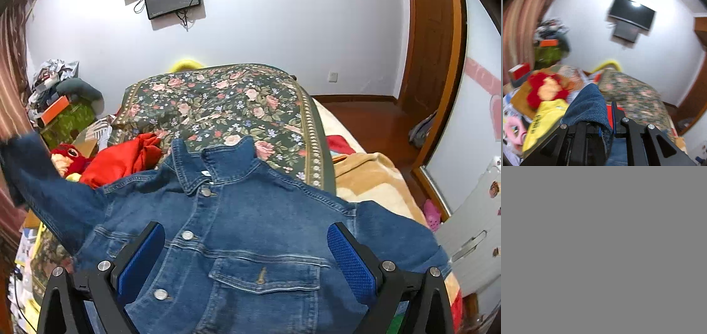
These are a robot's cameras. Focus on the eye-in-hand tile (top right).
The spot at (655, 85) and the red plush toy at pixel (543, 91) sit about 180.5 cm from each other.
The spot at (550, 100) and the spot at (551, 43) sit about 101.8 cm from each other.
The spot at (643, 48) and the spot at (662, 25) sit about 61.5 cm from each other.
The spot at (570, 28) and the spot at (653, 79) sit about 188.8 cm from each other.
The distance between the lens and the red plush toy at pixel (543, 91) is 36.1 cm.
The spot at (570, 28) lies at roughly 120.9 cm from the camera.
